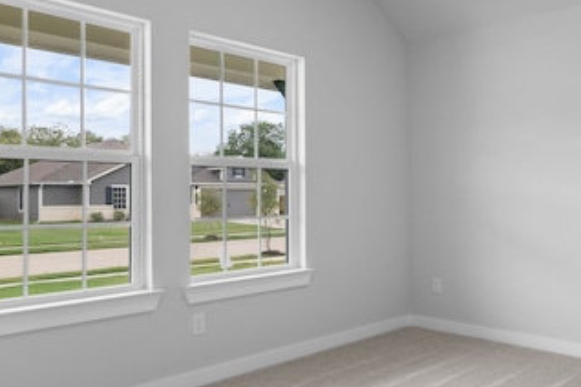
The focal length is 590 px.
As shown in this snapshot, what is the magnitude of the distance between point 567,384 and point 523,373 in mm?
296

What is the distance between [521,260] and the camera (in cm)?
415

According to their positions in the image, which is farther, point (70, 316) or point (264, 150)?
point (264, 150)

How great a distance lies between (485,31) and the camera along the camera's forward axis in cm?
436

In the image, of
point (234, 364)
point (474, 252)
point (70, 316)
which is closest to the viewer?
point (70, 316)

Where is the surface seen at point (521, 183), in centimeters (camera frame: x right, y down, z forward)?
(170, -7, 416)

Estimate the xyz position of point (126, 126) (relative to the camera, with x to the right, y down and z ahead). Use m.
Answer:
(-0.87, -0.37, 3.46)

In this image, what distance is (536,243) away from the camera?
4.06 meters

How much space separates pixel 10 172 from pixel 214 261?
4.04 feet

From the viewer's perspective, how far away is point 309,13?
4.22 meters

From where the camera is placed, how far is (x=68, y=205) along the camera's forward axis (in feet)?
10.7

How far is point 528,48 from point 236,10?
6.79ft

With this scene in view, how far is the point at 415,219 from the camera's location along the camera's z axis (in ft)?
16.1

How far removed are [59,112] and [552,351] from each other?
11.2 ft

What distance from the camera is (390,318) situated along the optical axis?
4763 mm

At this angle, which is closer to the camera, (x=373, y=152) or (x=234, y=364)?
(x=234, y=364)

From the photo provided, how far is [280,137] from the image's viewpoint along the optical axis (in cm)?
420

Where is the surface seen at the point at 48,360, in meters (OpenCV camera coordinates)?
(-1.12, 0.80, 3.07)

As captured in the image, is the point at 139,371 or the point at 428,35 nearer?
the point at 139,371

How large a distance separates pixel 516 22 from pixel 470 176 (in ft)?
3.93

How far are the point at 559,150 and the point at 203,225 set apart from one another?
2.46 metres

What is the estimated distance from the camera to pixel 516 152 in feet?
13.8

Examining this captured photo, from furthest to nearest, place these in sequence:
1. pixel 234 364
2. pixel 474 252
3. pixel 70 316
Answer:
pixel 474 252 > pixel 234 364 > pixel 70 316
